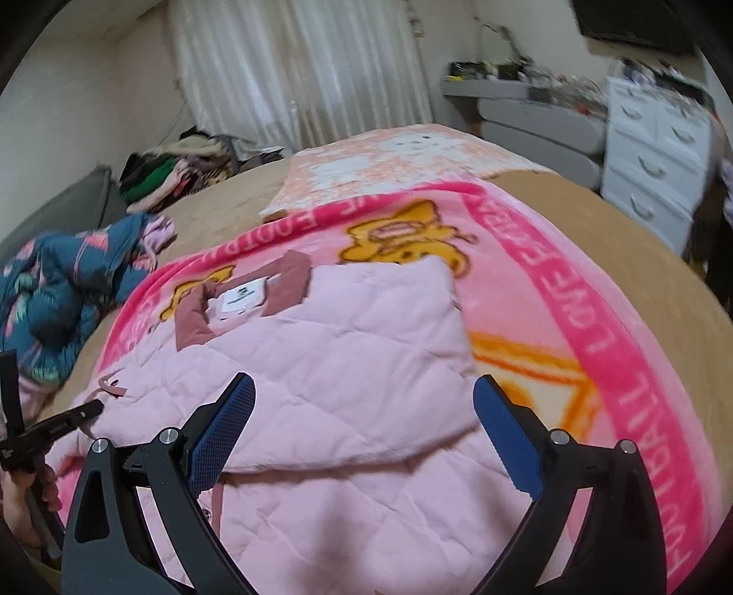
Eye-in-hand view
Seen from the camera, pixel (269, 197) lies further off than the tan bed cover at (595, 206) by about four hundred fifty millimetres.
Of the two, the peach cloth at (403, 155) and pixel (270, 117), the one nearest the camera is the peach cloth at (403, 155).
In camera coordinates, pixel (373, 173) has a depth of seven hundred forty-one millimetres.
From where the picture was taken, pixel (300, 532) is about one hundred forty-seven millimetres away.
